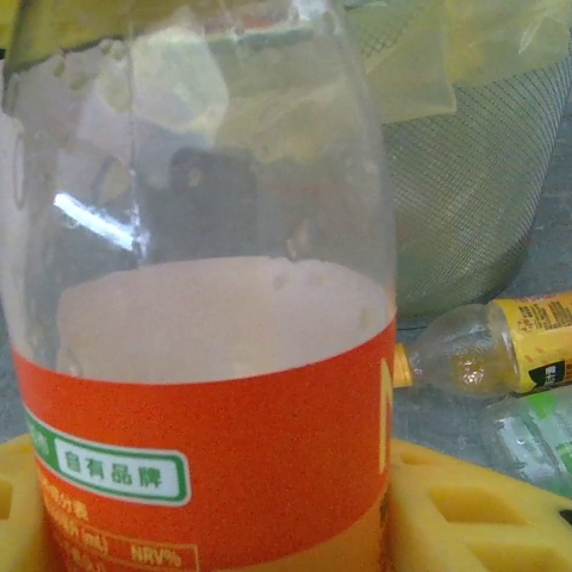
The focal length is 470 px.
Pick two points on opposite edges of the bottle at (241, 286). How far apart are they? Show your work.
Real span ≈ 5.3 cm
Endpoints: (1, 286), (393, 286)
Apparent span = 393 − 1 = 392 px
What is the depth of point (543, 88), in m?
0.231
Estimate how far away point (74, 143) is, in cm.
5.6
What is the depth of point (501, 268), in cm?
34.4
